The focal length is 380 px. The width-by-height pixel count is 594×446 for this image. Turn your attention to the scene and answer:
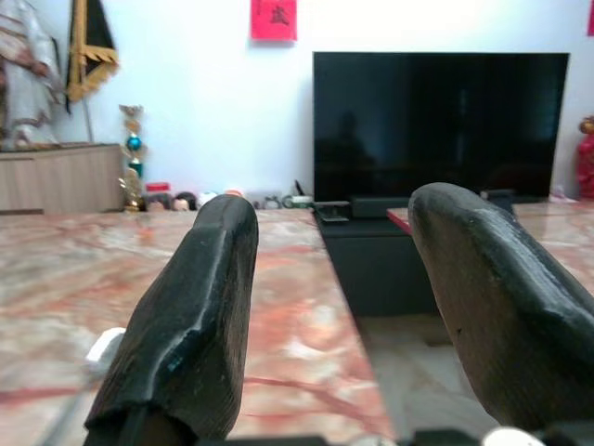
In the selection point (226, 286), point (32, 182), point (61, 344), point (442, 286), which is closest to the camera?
point (226, 286)

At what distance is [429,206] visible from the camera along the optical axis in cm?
9.1

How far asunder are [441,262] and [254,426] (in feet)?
0.753

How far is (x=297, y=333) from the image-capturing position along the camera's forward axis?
0.388 metres

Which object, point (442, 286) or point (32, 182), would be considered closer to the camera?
point (442, 286)

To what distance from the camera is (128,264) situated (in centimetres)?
59.7

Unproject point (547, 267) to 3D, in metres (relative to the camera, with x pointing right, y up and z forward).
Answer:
(0.041, -0.008, 0.060)

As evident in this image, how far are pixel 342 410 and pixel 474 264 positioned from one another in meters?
0.247

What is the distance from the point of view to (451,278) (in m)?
0.081

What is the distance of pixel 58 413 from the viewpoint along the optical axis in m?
0.275

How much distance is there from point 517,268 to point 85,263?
0.655m

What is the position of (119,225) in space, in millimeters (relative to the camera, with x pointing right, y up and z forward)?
(-400, -17, 864)

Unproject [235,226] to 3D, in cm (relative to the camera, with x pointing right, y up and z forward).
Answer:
(-1.2, -0.2, 7.7)

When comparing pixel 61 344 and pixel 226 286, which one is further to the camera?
pixel 61 344

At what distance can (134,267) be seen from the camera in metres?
0.583

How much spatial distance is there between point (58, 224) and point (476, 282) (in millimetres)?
1003

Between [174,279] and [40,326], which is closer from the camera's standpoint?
[174,279]

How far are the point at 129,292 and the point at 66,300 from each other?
0.238 feet

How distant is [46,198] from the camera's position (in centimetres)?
114.1

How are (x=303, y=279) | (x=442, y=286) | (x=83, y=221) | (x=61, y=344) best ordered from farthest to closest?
(x=83, y=221)
(x=303, y=279)
(x=61, y=344)
(x=442, y=286)

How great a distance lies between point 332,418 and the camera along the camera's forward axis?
269 millimetres

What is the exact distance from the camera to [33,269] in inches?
22.56

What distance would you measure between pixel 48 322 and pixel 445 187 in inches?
18.08
